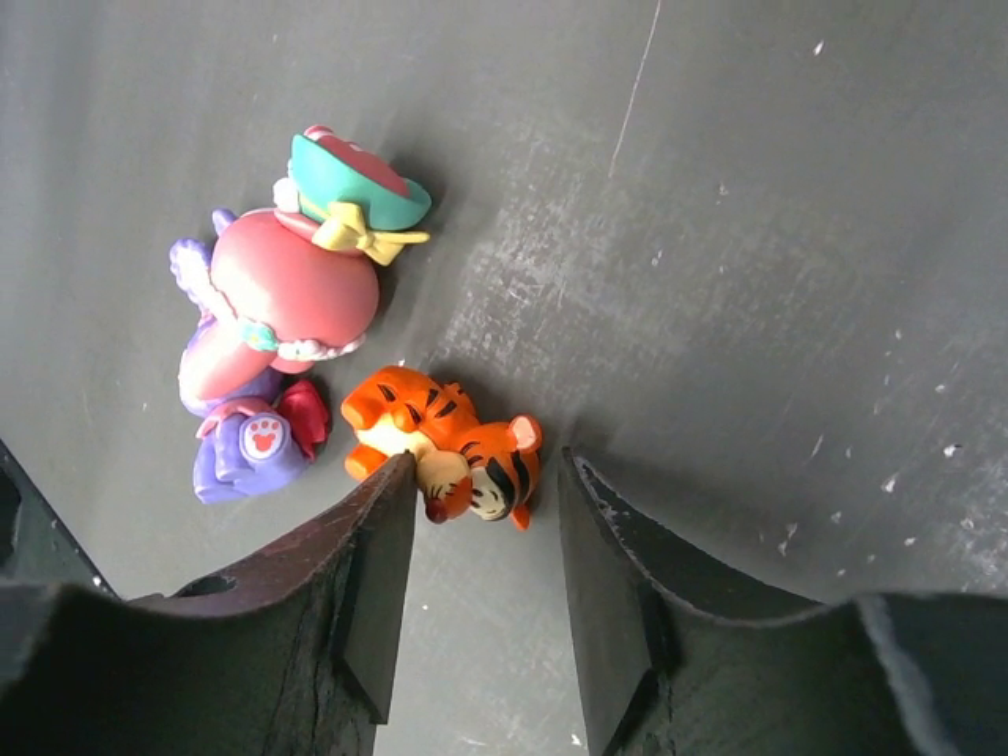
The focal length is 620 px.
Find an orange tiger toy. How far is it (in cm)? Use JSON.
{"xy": [449, 444], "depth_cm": 14.3}
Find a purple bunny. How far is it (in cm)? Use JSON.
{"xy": [237, 448], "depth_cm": 17.3}
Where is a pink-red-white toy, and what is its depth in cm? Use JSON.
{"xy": [301, 290], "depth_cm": 14.6}
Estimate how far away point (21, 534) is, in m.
0.332
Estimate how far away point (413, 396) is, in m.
0.146
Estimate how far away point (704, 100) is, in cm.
12.5
